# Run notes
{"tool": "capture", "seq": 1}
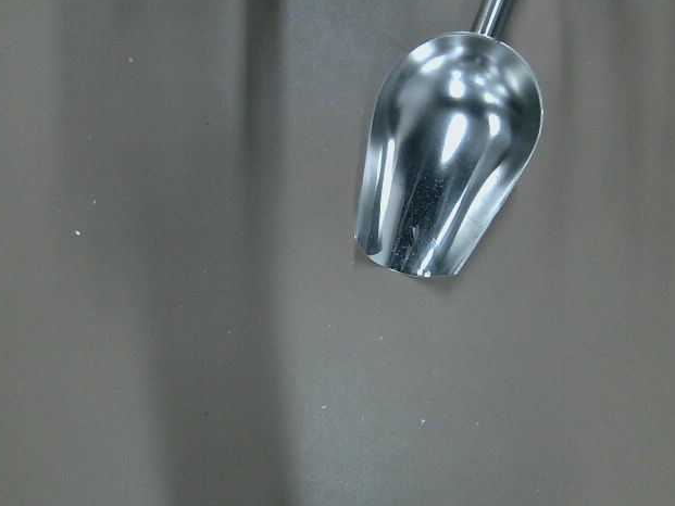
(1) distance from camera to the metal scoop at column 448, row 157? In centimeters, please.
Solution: 30.4 cm
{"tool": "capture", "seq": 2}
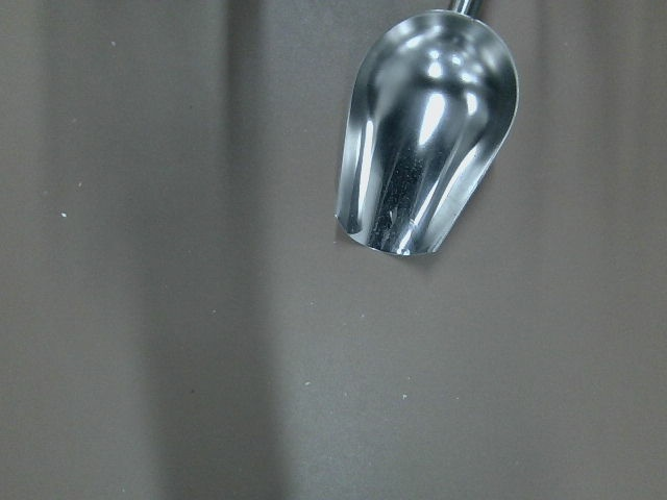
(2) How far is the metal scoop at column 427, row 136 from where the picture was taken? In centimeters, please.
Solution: 29.5 cm
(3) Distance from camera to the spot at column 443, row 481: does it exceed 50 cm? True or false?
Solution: false
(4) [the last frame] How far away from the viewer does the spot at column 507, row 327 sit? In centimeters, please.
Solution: 32.9 cm
